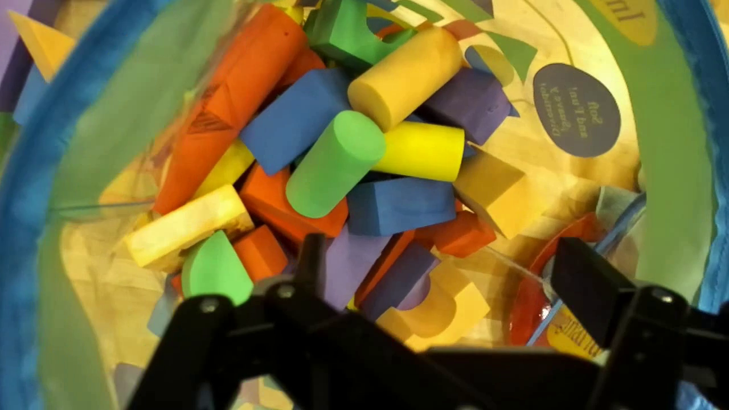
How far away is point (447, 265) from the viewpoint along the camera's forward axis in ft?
1.113

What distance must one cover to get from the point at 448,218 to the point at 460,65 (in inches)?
4.38

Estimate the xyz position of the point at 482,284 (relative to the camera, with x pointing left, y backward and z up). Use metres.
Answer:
(-0.132, -0.468, -0.088)

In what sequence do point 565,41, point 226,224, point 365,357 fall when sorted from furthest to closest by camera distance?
point 226,224, point 565,41, point 365,357

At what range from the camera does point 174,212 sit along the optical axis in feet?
0.881

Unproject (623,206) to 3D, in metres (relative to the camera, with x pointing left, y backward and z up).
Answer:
(-0.278, -0.450, -0.001)

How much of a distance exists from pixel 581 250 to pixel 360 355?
0.318 ft

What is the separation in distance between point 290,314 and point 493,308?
0.414 metres

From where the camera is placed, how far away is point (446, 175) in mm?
289

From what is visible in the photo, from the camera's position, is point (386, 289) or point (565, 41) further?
point (386, 289)

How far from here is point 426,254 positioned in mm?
337

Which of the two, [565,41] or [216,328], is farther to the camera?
[565,41]

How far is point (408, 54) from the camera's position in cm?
26.4

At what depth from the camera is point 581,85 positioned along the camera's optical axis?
0.226m

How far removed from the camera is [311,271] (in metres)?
0.126

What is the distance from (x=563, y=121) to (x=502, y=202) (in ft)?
0.231

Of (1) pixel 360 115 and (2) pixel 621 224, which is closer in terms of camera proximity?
(1) pixel 360 115

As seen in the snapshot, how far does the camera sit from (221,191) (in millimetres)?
278

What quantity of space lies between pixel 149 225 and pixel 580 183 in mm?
433

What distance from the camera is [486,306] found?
34.8cm

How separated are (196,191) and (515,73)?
0.223 metres

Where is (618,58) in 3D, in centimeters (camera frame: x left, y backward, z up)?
(-11.9, -19.6, 6.9)

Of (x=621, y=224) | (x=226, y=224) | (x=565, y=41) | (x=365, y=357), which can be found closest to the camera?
(x=365, y=357)
